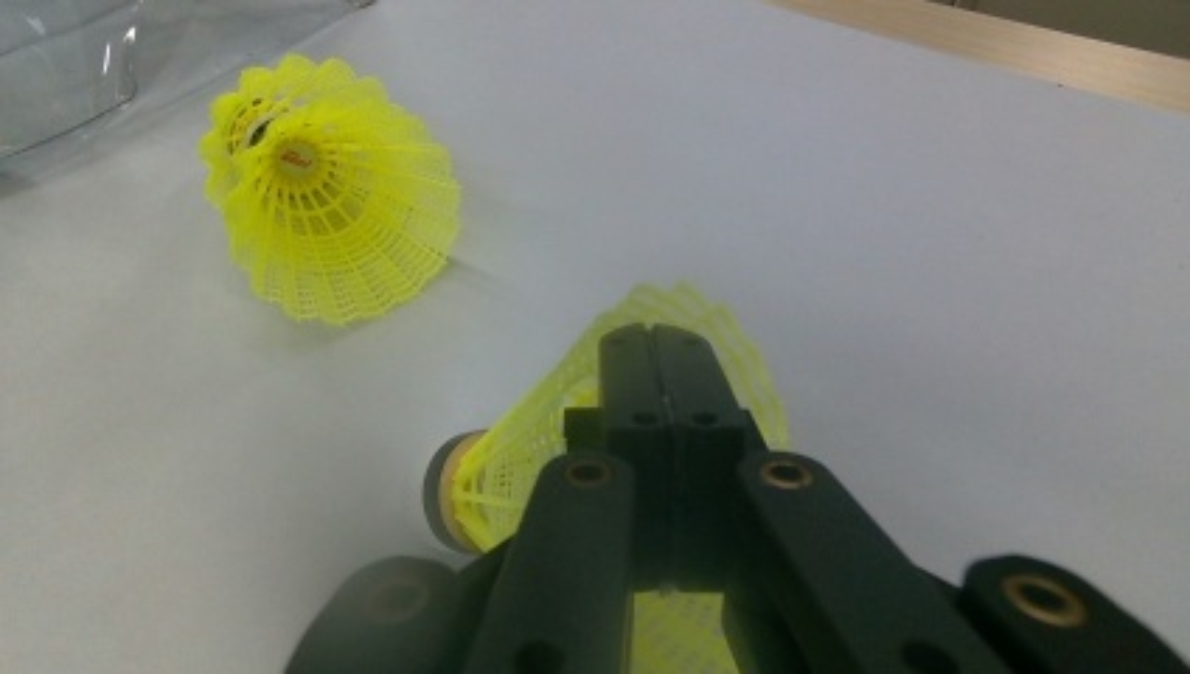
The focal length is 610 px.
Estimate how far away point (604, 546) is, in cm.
6.2
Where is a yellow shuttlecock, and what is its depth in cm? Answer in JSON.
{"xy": [332, 189], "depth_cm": 20.7}
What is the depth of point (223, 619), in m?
0.135
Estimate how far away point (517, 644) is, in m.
0.050
